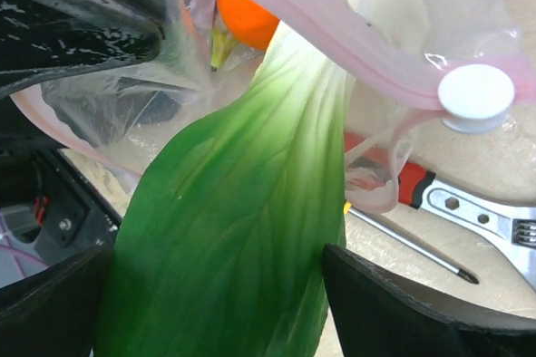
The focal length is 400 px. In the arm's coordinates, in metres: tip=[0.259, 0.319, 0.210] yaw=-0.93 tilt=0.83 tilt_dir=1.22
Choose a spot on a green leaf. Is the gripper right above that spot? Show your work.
Green leaf: pixel (216, 302)
Spot straight below the gripper: (212, 250)
Gap right in the image ≈ 0.016 m
Gap up in the image ≈ -0.007 m
Image right, in the arm's axes = (cos(yaw), sin(yaw)) = (cos(-0.93), sin(-0.93)) = (0.598, -0.802)
Image up, in the arm's axes = (-sin(yaw), cos(yaw)) = (0.802, 0.598)
Move = gap right × image right + gap up × image up = 0.016 × (0.598, -0.802) + (-0.007) × (0.802, 0.598) = (0.004, -0.017) m
New position = tip + move = (0.259, 0.319) + (0.004, -0.017) = (0.263, 0.302) m
Distance to move = √(0.004² + (-0.017)²) = 0.017 m
Lined up (within 0.02 m)? 0.017 < 0.02, so yes
